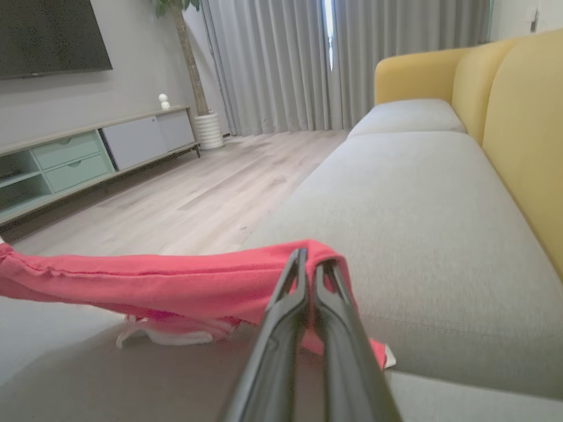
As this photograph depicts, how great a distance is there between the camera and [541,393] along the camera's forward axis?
0.285 metres

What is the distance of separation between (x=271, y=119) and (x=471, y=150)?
3100 mm

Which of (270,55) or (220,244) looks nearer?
(220,244)

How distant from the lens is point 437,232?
0.463 meters

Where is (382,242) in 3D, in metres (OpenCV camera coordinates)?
(0.167, 0.052, 0.461)

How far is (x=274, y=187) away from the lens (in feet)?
6.177

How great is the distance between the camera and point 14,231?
1.913 meters

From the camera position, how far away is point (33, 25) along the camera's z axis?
198.4 cm

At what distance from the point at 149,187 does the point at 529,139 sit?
7.741 ft

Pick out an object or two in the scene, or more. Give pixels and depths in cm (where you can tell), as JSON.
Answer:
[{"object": "garment", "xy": [137, 281]}, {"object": "white planter", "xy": [207, 129], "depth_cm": 321.4}, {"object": "grey seat cushions", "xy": [419, 216], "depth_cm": 51.9}, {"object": "TV console", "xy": [61, 164], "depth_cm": 193.7}]

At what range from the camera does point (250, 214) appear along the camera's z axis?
155.9 centimetres

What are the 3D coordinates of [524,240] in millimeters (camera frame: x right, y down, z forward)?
(395, 46, 428)

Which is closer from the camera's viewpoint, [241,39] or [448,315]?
[448,315]

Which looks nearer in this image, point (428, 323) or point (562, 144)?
point (428, 323)

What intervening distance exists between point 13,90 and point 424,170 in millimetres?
2475

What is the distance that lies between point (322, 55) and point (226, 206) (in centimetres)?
231.2

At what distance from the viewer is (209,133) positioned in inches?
127.33

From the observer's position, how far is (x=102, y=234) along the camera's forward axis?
1647 millimetres
